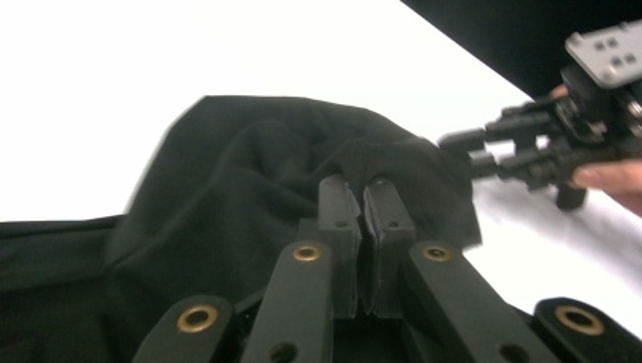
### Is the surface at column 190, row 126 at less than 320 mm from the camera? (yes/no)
yes

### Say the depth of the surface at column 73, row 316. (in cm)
14.9 cm

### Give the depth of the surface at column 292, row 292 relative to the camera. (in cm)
6.1 cm

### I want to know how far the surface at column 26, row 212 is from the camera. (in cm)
16.8 cm

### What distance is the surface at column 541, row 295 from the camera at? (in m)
0.252 m

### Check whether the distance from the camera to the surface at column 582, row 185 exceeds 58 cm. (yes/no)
no

